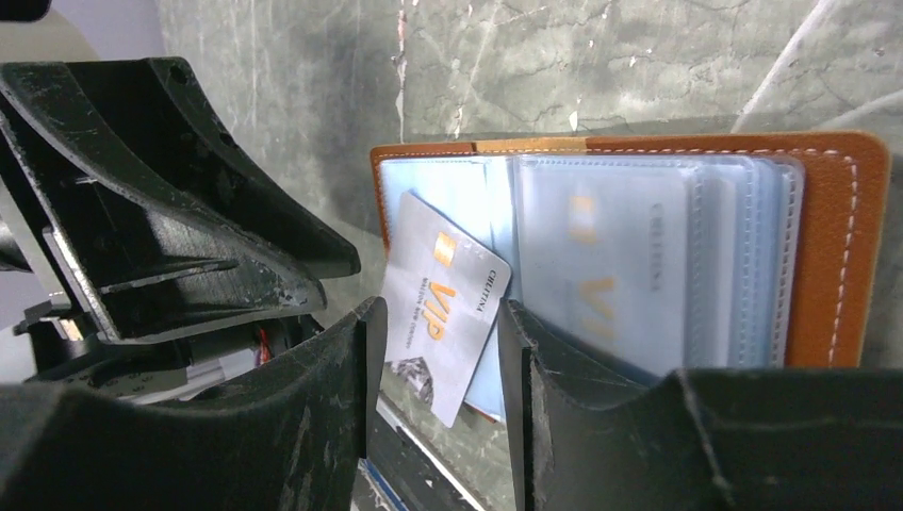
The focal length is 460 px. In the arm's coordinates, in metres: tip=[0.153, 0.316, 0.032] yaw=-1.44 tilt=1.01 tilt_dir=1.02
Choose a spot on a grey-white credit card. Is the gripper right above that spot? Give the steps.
Grey-white credit card: at (446, 276)
Spot straight below the gripper: (476, 300)
Offset right in the picture ≈ -0.016 m
Offset up in the picture ≈ 0.004 m
Picture right, in the arm's axes = (cos(yaw), sin(yaw)) = (cos(-1.44), sin(-1.44)) = (0.130, -0.991)
Picture up, in the arm's axes = (-sin(yaw), cos(yaw)) = (0.991, 0.130)
Move = offset right · picture right + offset up · picture up = -0.016 · (0.130, -0.991) + 0.004 · (0.991, 0.130) = (0.002, 0.016) m
Target = tip + move = (0.153, 0.316) + (0.002, 0.016) = (0.155, 0.332) m
Distance to move = √(0.002² + 0.016²) = 0.016 m
Lined up (within 0.02 m)? 0.016 < 0.02, so yes
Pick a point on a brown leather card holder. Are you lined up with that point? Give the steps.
Brown leather card holder: at (844, 159)
Spot straight below the gripper: (476, 300)
Offset right in the picture ≈ 0.090 m
Offset up in the picture ≈ 0.055 m
Picture right, in the arm's axes = (cos(yaw), sin(yaw)) = (cos(-1.44), sin(-1.44)) = (0.130, -0.991)
Picture up, in the arm's axes = (-sin(yaw), cos(yaw)) = (0.991, 0.130)
Move = offset right · picture right + offset up · picture up = 0.090 · (0.130, -0.991) + 0.055 · (0.991, 0.130) = (0.066, -0.082) m
Target = tip + move = (0.153, 0.316) + (0.066, -0.082) = (0.219, 0.234) m
Distance to move = √(0.066² + (-0.082)²) = 0.105 m
Lined up (within 0.02 m)? 0.105 ≥ 0.02, so no
